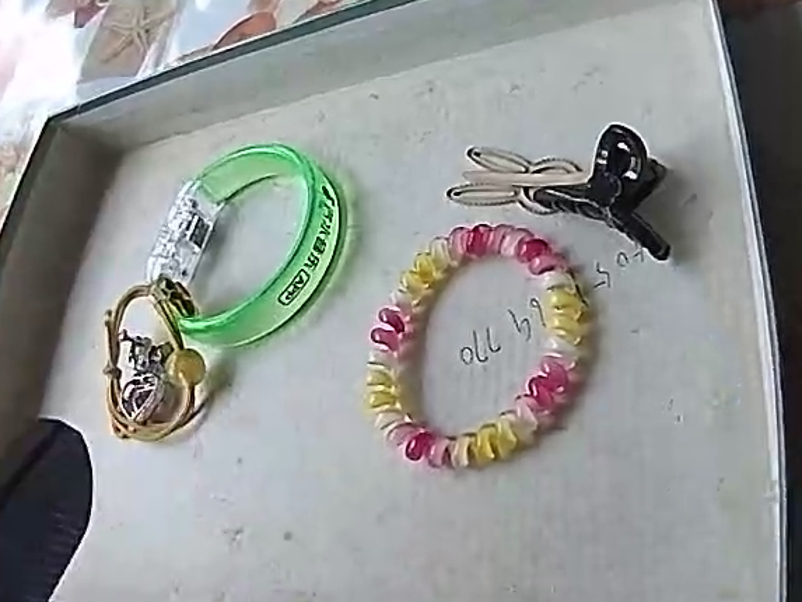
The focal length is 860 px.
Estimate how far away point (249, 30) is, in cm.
39.3
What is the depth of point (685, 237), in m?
0.234
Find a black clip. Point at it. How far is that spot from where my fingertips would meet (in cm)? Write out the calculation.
Where the fingertips would meet: at (457, 419), depth ≈ 12.9 cm
Black clip: at (624, 170), depth ≈ 23.6 cm
Forward = object depth - fingertip depth = 23.6 - 12.9 = 10.7 cm
Right of the fingertips ≈ 4.7 cm
Down from the fingertips ≈ -4.0 cm
Straight-line distance = sqrt(forward^2 + right^2 + down^2) = sqrt(10.7^2 + 4.7^2 + (-4.0)^2) = 12.4 cm
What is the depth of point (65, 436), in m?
0.099
